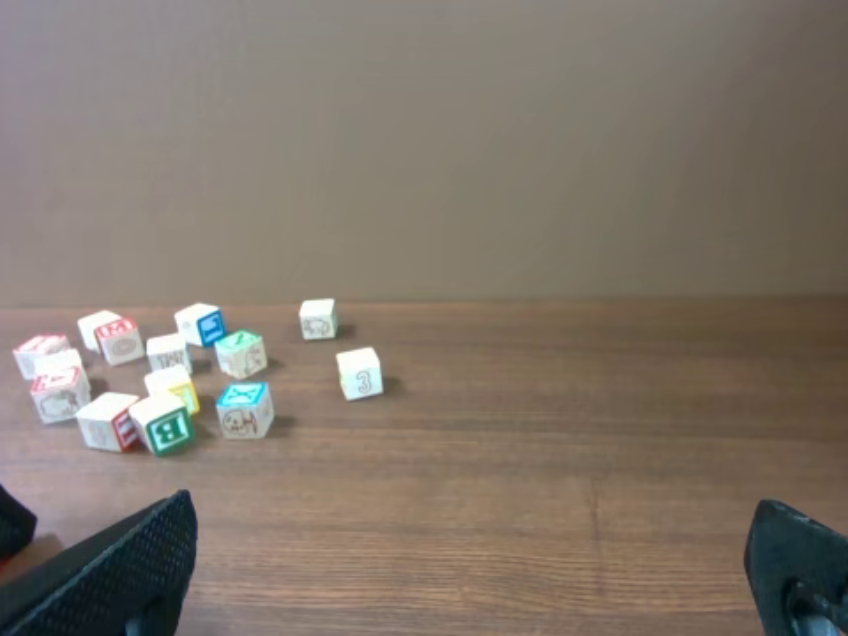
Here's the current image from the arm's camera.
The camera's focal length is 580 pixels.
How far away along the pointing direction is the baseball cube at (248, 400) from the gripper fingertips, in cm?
Around 28 cm forward.
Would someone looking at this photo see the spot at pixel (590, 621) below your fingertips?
Yes.
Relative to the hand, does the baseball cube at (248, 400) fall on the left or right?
Should be left.
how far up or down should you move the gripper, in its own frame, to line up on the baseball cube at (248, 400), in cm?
It's 15 cm down.
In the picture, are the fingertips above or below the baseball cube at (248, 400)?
In the picture, the fingertips are below the baseball cube at (248, 400).
